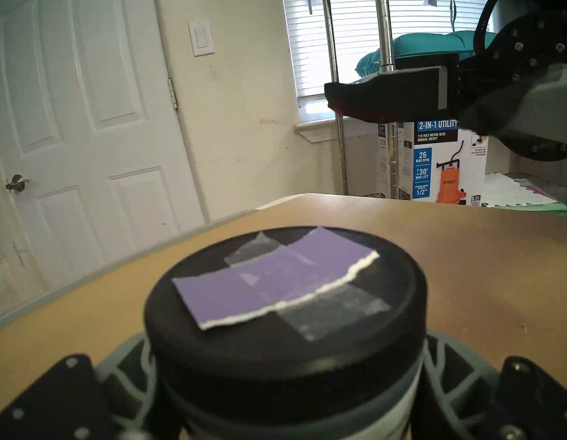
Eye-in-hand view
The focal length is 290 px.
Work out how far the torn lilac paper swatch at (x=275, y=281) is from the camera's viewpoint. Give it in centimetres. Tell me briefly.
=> The torn lilac paper swatch at (x=275, y=281) sits 6.9 centimetres from the camera.
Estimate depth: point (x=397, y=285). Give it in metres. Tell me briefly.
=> Looking through the camera, point (x=397, y=285) is about 0.064 metres away.
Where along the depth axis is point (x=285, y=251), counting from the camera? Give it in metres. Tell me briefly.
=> Point (x=285, y=251) is at a depth of 0.083 metres.
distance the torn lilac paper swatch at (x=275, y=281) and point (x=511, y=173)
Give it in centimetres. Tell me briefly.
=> The distance from the torn lilac paper swatch at (x=275, y=281) to point (x=511, y=173) is 142.6 centimetres.
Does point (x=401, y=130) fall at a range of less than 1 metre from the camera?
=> Yes
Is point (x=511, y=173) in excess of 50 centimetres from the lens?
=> Yes
